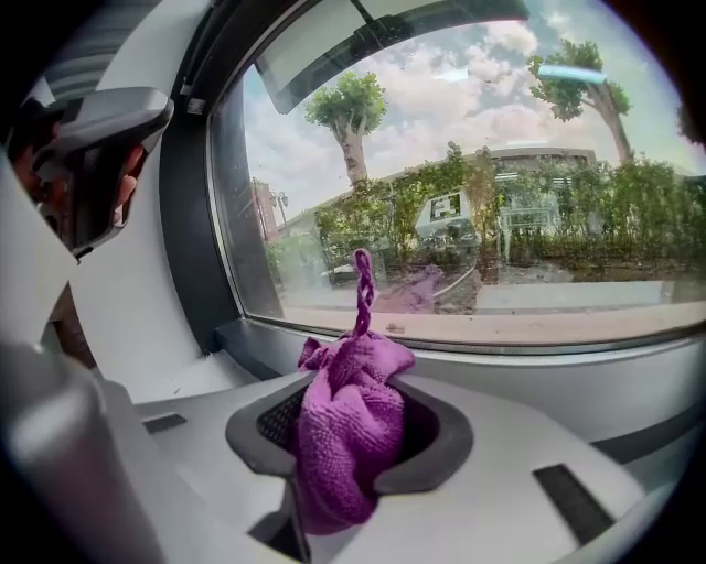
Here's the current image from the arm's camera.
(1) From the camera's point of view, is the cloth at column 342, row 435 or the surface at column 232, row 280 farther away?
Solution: The surface at column 232, row 280
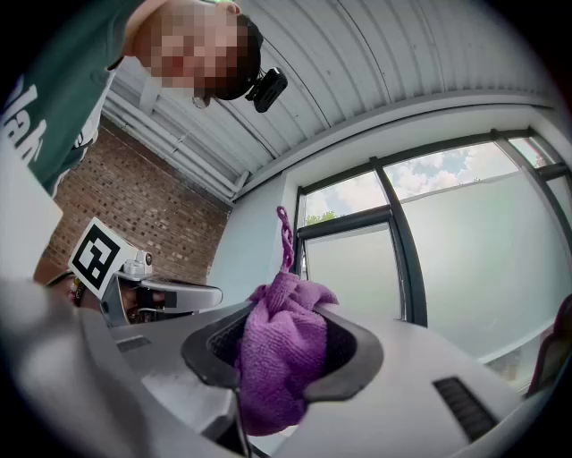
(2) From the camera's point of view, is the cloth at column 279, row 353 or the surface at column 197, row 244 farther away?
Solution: The surface at column 197, row 244
